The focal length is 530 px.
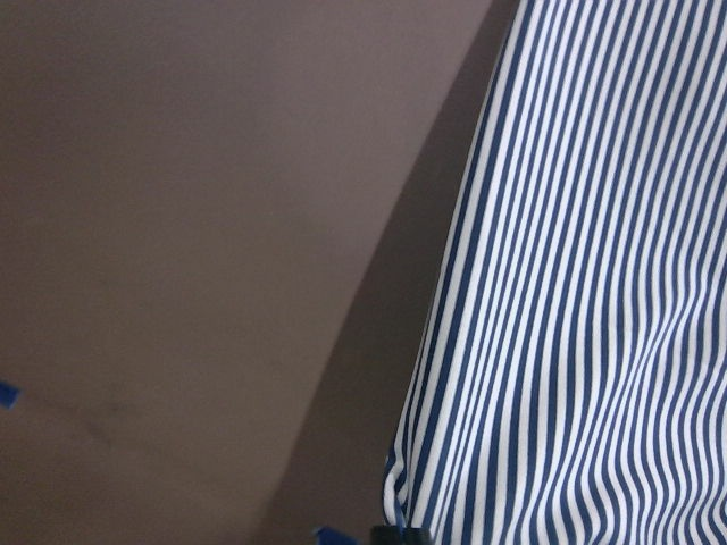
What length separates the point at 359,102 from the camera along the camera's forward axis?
0.233m

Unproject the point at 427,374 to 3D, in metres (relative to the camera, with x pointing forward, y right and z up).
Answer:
(0.222, 0.027, -0.041)

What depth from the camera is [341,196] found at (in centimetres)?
23.3

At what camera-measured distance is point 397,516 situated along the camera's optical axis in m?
0.200

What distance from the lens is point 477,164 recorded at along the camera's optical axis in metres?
0.227

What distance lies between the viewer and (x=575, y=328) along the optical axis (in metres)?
0.237

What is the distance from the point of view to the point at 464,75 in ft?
0.764

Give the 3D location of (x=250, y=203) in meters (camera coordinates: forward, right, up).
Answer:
(0.233, -0.050, 0.032)

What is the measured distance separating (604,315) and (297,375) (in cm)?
14.1

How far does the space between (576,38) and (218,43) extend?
0.157 metres

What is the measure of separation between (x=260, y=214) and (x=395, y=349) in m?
0.084

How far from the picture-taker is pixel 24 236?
234 millimetres

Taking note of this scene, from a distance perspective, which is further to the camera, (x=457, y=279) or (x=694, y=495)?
(x=694, y=495)

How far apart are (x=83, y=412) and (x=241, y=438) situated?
7.1 centimetres

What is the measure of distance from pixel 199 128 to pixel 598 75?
0.178 metres

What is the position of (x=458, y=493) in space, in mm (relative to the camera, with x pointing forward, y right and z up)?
(222, 40, -91)

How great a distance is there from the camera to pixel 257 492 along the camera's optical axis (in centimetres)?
23.2

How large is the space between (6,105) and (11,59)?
0.068 feet

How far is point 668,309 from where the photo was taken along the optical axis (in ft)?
0.797
